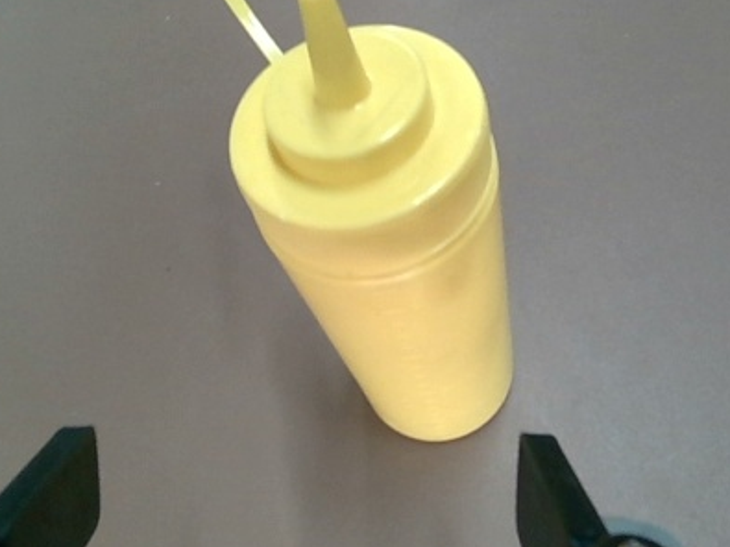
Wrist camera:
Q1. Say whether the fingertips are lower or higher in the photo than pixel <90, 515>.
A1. higher

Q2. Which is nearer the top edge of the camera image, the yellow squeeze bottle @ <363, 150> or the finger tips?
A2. the yellow squeeze bottle @ <363, 150>

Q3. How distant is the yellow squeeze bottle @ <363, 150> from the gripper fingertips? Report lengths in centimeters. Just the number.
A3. 7.1

